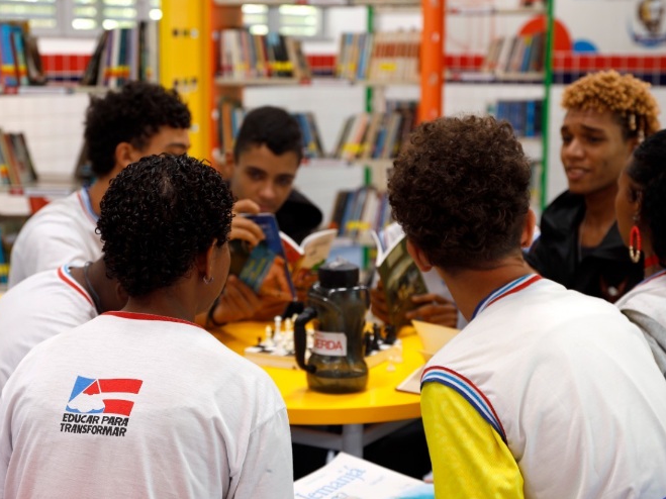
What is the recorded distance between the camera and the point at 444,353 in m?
1.57

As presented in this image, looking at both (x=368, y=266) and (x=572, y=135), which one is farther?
(x=368, y=266)

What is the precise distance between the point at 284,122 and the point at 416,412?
4.77 feet

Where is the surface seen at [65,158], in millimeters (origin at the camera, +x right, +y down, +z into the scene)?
(-1741, -595, 6789)

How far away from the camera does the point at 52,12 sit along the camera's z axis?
722 centimetres

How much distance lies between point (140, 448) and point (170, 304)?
0.82 ft

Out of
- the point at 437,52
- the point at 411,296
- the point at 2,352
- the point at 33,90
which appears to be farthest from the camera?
the point at 437,52

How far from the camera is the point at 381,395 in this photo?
238 cm

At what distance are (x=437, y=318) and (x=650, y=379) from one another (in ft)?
4.45

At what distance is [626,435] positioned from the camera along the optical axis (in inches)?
59.6

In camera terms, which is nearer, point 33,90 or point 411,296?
point 411,296

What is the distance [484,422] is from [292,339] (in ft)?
4.23

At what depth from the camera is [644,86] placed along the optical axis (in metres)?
3.13

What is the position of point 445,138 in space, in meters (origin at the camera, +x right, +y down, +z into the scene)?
(0.17, -0.17, 1.63)

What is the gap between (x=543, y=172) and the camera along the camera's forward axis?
249 inches

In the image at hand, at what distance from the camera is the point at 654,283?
6.95ft

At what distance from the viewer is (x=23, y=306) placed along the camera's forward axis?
207 centimetres

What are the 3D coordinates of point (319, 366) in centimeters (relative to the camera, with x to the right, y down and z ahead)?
(-3, 26, 236)

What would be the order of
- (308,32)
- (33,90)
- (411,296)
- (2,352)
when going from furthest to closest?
(308,32) → (33,90) → (411,296) → (2,352)

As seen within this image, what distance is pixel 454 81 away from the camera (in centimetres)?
613

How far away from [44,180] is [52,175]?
0.53ft

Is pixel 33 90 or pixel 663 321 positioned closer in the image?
pixel 663 321

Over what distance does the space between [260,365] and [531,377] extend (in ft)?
3.98
